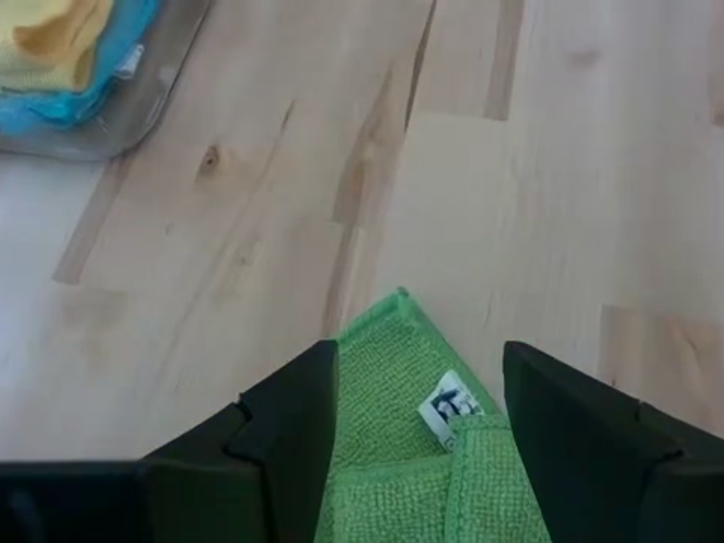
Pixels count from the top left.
> Tell me how far into the scene point (453,207) sits, measured from the camera. [inches]
7.9
> What's the distance between point (141,312) and point (453,207) (inches)?
5.2
> Estimate depth: point (134,269). [inches]
8.0
> Measured from the camera, is point (299,163) farther than point (631,465)? (Y/N)
Y
> Under 6 inches from the camera, point (32,80)? (Y/N)
N
> what is distance of point (94,125) to the camera
[inches]
9.2
> Q: distance between point (134,269) and point (631,465) (inches)?
7.6
> Give me the depth of point (141,312). [inches]
7.7
